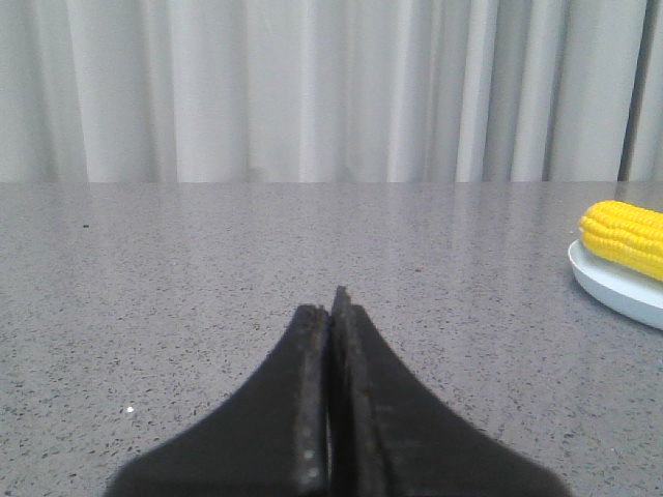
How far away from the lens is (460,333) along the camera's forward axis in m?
0.332

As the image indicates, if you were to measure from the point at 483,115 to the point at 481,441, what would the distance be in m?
0.722

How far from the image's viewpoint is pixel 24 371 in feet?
0.953

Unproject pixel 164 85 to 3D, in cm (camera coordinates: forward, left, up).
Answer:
(71.6, 23.6, 19.6)

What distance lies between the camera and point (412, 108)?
0.730 meters

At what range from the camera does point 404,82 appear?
28.04 inches

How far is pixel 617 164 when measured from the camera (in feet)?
2.489

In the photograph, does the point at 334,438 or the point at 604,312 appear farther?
the point at 604,312

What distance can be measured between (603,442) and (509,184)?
545 mm

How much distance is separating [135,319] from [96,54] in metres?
0.482

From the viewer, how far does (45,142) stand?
0.742m

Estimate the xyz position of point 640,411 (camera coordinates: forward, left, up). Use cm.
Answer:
(25.9, -15.6, -9.4)

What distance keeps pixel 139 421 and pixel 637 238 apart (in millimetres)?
365

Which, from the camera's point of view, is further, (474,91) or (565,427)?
(474,91)

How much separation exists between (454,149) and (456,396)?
1.791ft

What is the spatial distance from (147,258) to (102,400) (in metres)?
0.206

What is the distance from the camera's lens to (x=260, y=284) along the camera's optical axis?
404mm

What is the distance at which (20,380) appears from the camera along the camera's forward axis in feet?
0.925

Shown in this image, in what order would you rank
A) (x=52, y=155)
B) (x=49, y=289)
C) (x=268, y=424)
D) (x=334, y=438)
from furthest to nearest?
(x=52, y=155), (x=49, y=289), (x=334, y=438), (x=268, y=424)

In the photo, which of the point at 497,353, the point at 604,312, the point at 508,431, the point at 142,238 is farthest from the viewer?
the point at 142,238

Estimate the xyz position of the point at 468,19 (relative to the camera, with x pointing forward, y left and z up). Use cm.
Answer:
(70.5, -18.8, 28.5)

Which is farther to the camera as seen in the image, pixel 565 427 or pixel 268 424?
pixel 565 427

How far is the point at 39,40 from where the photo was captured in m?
0.701
